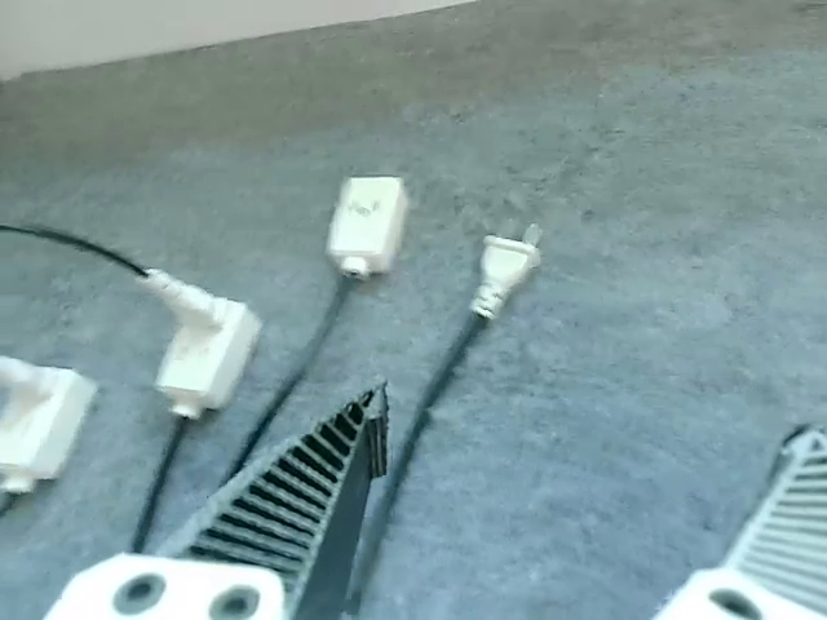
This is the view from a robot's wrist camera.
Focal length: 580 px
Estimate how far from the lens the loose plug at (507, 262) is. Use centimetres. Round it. Approximately 26 centimetres.
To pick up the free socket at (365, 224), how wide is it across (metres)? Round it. I'd put it at 0.03 metres.
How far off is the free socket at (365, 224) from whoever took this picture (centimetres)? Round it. Its depth is about 28 centimetres.
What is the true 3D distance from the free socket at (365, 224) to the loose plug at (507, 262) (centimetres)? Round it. Roughly 7 centimetres.
